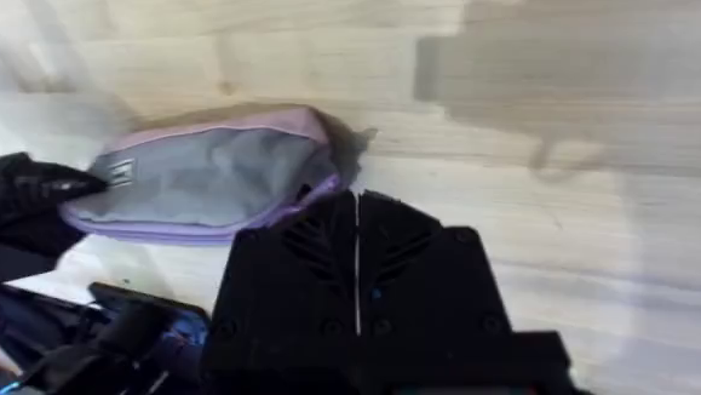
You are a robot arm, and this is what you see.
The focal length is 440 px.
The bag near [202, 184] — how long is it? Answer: 22.3 centimeters
